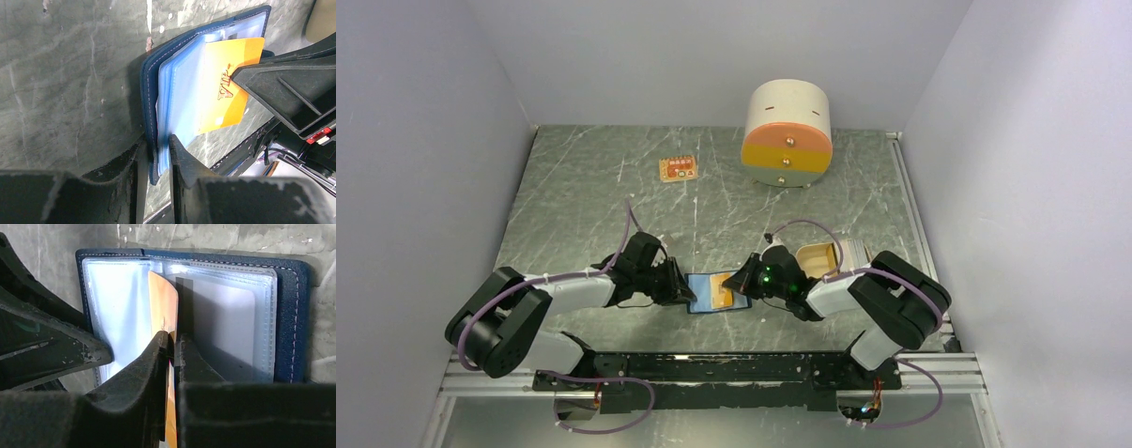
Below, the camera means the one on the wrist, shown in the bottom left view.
1. Measure how far the sleeves seen at (162, 303) is from the gripper's fingertips.
2.2 centimeters
